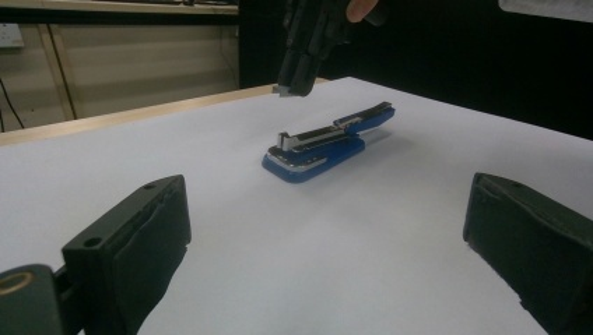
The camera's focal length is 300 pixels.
[request] Where along the depth axis is the spot at column 316, row 189, counting from the camera in meters?
[reply] 0.299 meters
[request] Which is nearer to us in this shot, the spot at column 90, row 180 or the spot at column 122, row 42?
[reply] The spot at column 90, row 180
[request] Where along the depth axis is the spot at column 51, row 45, counting from the camera in meters?
[reply] 1.353 meters
[request] how much farther is the spot at column 182, row 25 compared to the spot at column 53, row 244
Report lengths in meters.
[reply] 1.443 meters
